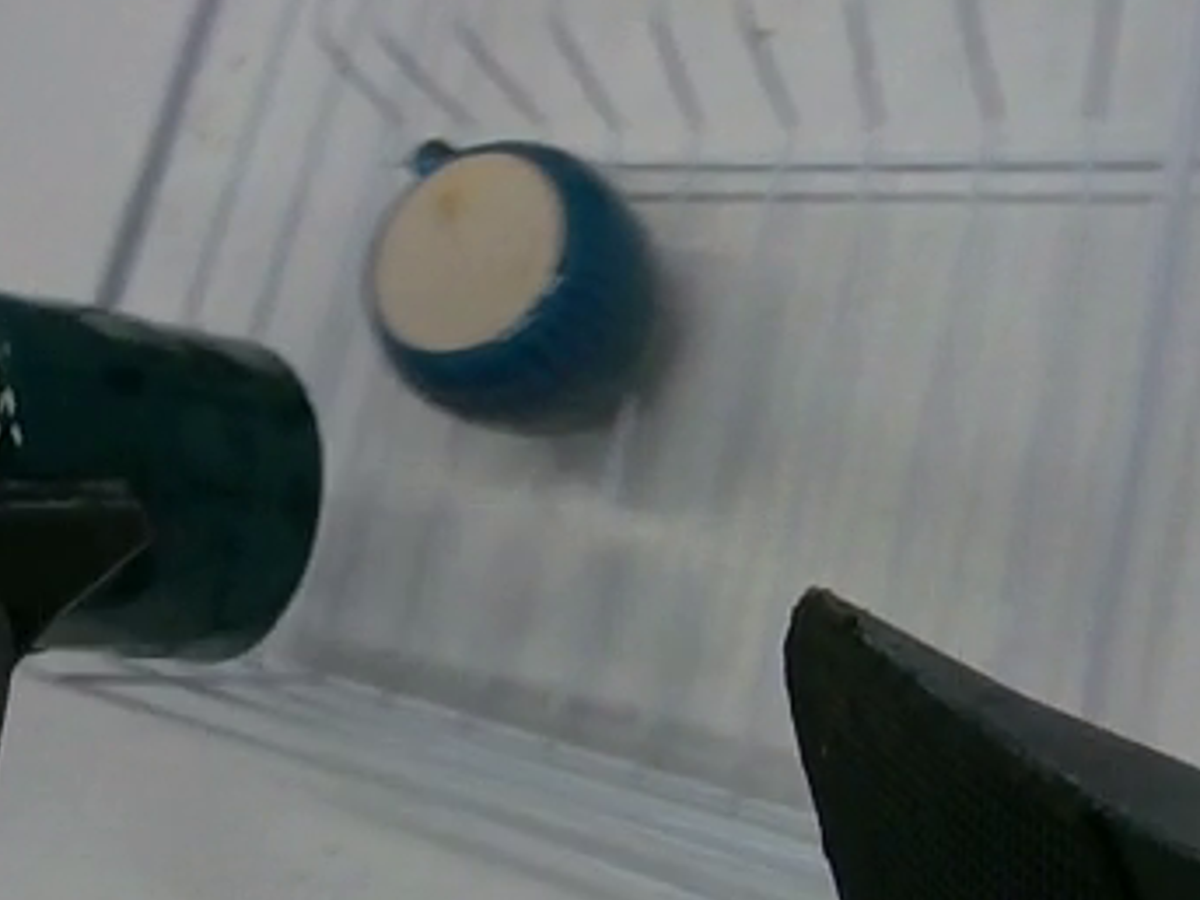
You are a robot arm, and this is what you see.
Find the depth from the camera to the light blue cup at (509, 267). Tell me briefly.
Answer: About 38 cm from the camera.
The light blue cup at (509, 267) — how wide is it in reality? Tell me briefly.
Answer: 9 cm wide.
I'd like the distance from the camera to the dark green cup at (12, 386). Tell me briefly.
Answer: 30 cm.
